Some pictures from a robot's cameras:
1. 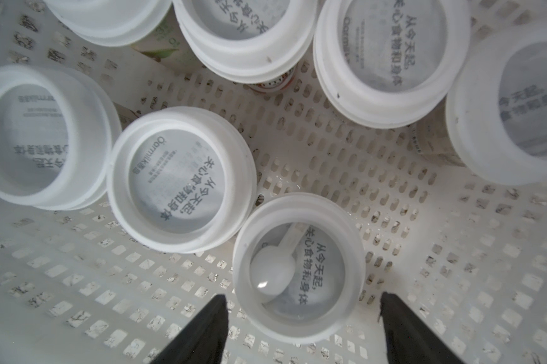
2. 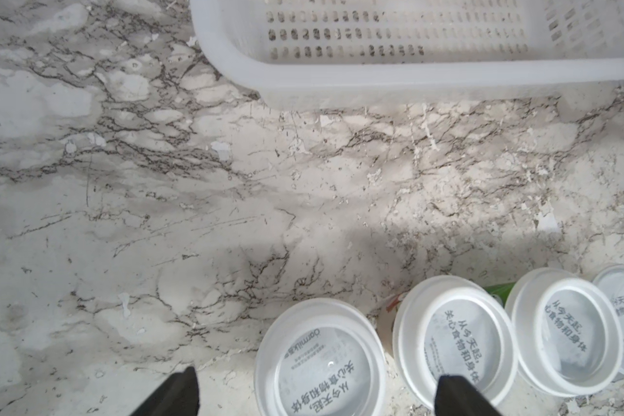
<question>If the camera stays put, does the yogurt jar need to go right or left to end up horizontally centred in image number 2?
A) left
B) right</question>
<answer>A</answer>
